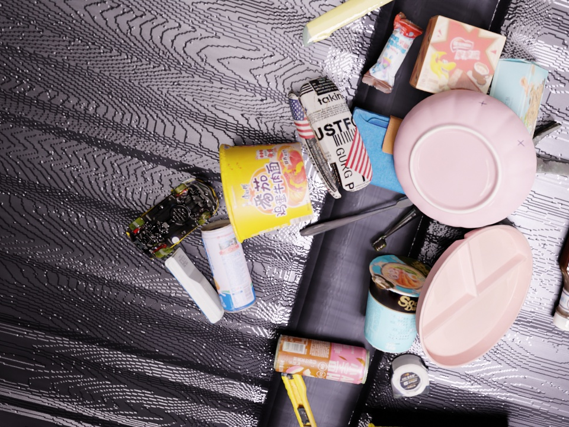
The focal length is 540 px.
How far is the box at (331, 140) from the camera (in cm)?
75.6
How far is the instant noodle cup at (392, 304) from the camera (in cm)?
82.6
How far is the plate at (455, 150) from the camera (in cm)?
71.0
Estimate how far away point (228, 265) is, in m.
0.798
